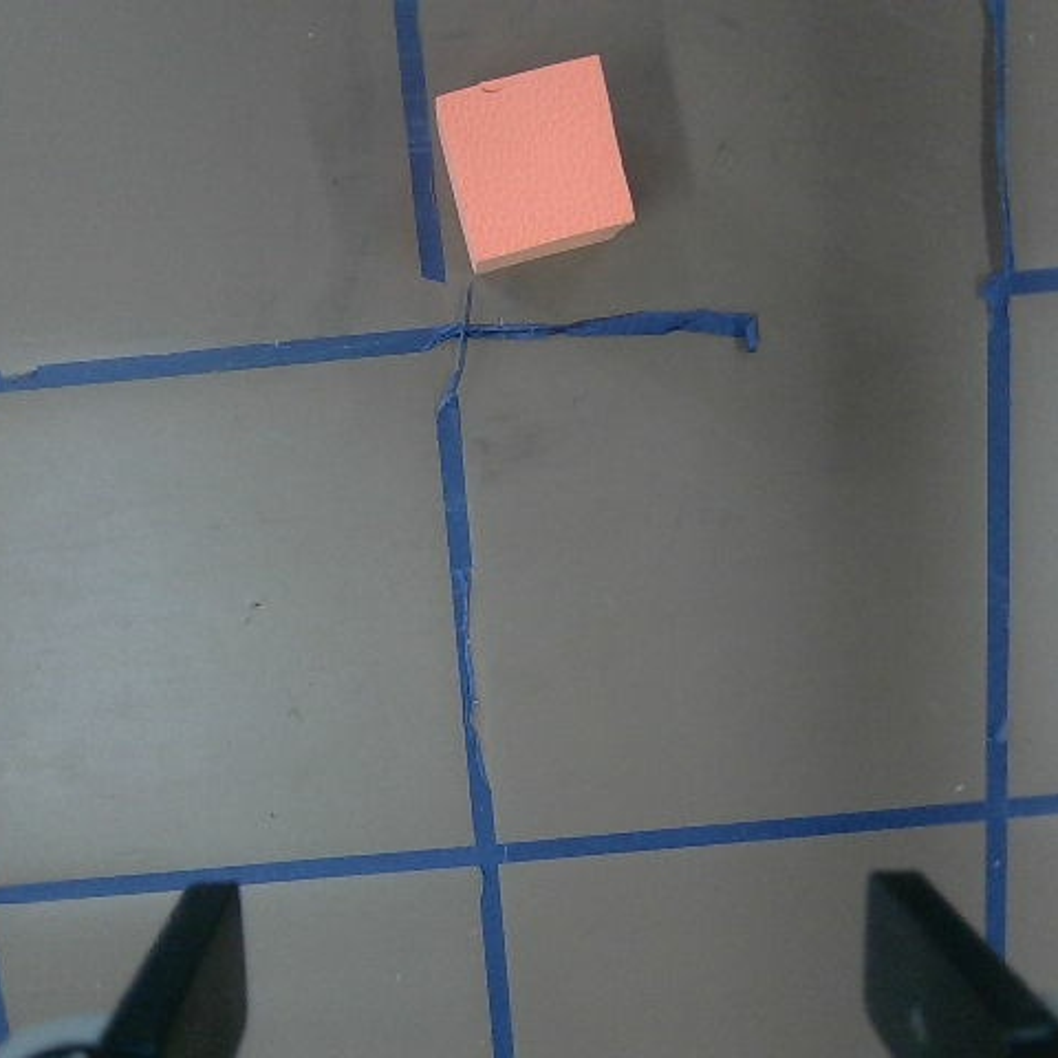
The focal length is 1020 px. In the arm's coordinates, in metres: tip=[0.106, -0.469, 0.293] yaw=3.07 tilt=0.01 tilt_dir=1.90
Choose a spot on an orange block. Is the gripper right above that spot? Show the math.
Orange block: pixel (527, 137)
Spot straight below the gripper: (502, 588)
Offset right in the image ≈ 0.010 m
Offset up in the image ≈ 0.173 m
Image right, in the arm's axes = (cos(yaw), sin(yaw)) = (cos(3.07), sin(3.07)) = (-0.997, 0.072)
Image up, in the arm's axes = (-sin(yaw), cos(yaw)) = (-0.072, -0.997)
Move = offset right × image right + offset up × image up = 0.010 × (-0.997, 0.072) + 0.173 × (-0.072, -0.997) = (-0.022, -0.172) m
New position = tip + move = (0.106, -0.469) + (-0.022, -0.172) = (0.084, -0.641) m
Distance to move = √((-0.022)² + (-0.172)²) = 0.173 m
Lined up (within 0.02 m)? 0.173 ≥ 0.02, so no
